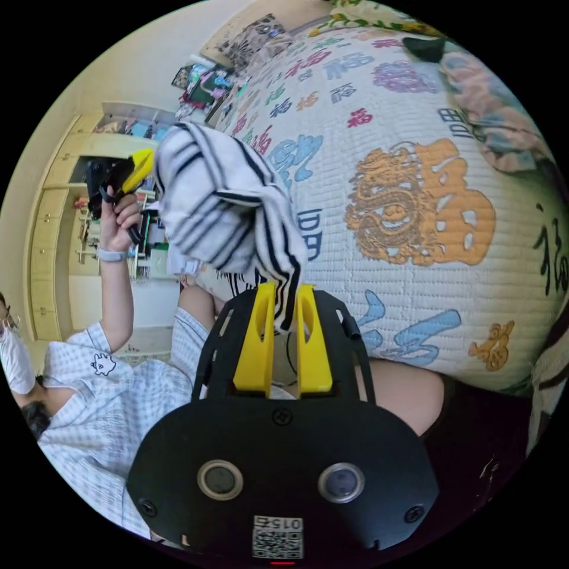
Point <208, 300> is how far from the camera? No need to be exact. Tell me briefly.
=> About 52 centimetres from the camera.
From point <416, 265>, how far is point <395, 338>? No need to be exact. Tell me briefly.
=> About 7 centimetres, straight-line.
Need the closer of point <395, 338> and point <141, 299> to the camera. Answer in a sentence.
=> It looks like point <395, 338> is nearer.
